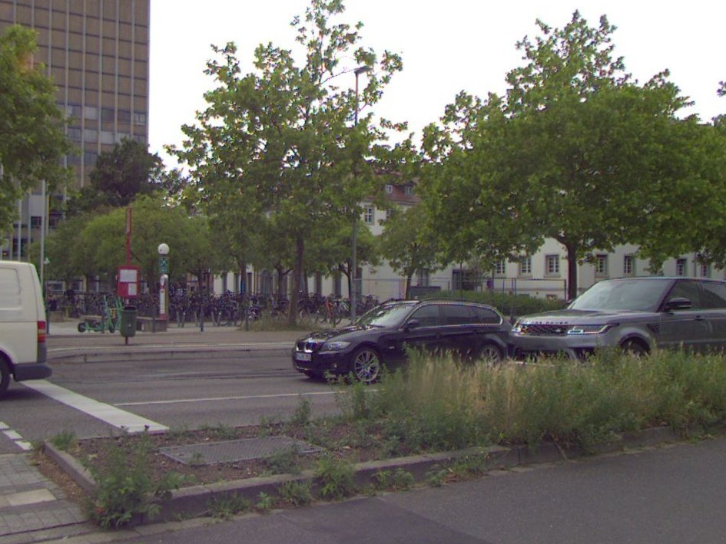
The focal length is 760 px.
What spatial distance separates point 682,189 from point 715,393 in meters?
23.1

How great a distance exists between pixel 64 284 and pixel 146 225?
25.2 m

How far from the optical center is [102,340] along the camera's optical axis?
1774cm

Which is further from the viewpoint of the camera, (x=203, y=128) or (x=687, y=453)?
(x=203, y=128)

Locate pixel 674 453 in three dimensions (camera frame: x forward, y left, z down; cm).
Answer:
(761, -281, 162)

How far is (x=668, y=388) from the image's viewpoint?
853 cm

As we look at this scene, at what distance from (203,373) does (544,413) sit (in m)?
8.22

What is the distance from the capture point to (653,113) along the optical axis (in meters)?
35.5

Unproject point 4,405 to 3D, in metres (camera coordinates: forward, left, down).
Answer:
(8.96, 4.52, 1.64)

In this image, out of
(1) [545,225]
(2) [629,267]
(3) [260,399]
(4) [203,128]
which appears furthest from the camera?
(2) [629,267]

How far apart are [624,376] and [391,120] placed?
65.2ft

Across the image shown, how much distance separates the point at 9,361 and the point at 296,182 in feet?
48.3

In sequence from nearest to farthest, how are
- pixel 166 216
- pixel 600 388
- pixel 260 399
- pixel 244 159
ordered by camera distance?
pixel 600 388 < pixel 260 399 < pixel 244 159 < pixel 166 216

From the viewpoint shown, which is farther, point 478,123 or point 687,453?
point 478,123

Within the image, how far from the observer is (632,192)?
99.5 ft

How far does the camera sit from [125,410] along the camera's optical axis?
8827 mm

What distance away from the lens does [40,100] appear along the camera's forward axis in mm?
17424

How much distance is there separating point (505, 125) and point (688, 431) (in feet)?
81.9

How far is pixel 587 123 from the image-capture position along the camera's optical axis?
29.8 meters

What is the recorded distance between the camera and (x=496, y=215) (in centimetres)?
3220

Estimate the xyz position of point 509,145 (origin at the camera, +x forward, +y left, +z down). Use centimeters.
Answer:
(3032, -541, -464)

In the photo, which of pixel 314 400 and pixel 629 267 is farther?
pixel 629 267

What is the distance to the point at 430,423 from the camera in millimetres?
6411
